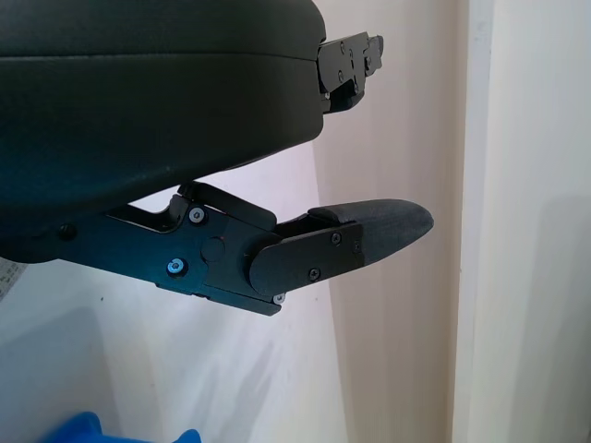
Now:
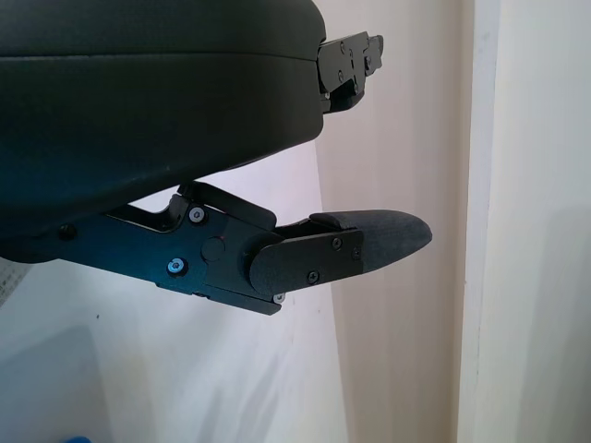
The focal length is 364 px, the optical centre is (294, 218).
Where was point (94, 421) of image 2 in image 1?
[99, 397]
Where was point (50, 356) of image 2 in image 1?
[57, 336]
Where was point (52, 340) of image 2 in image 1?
[59, 320]
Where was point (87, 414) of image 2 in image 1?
[93, 391]
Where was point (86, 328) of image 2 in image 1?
[90, 310]
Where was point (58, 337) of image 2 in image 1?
[65, 318]
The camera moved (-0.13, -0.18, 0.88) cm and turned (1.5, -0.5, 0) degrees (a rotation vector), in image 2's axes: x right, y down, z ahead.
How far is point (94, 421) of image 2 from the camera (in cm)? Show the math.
Same point in image 1: (99, 397)
Lens distortion: small
Corrected for the turn = (99, 397) rotated by (-1.5, 0.5, 0) degrees = (101, 408)
Disparity in y = 408 - 421 = -13 px
Pixels from centre = 408 - 218 = 190 px
Depth = (focal length × move down - pixels from centre × move ahead) / disparity = (364 × (-0.18) - 190 × 0.88) / (-13) = (-65.52 - 167.2) / (-13) = -232.72 / (-13) = 17.9 cm
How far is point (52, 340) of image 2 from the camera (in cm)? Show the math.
Same point in image 1: (59, 320)
Lens distortion: small
Corrected for the turn = (59, 320) rotated by (-1.5, 0.5, 0) degrees = (62, 330)
Disparity in x = 62 - 52 = 10 px
Pixels from centre = 62 - 294 = -232 px
Depth = (focal length × move right - pixels from centre × move ahead) / disparity = (364 × (-0.13) - (-232) × 0.88) / 10 = (-47.32 - (-204.16)) / 10 = 156.84 / 10 = 15.7 cm
